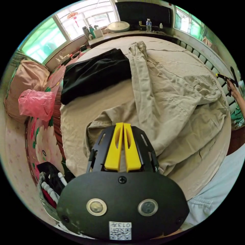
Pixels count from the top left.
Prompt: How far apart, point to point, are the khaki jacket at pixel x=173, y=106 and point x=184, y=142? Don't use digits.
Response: ten centimetres

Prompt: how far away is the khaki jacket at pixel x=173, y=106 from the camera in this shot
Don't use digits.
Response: seventeen centimetres

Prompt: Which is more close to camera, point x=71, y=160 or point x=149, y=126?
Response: point x=149, y=126

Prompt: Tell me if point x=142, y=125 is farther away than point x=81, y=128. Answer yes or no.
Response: no

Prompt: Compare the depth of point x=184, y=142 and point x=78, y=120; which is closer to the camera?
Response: point x=184, y=142

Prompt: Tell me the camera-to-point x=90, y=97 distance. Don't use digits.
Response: twenty-six centimetres

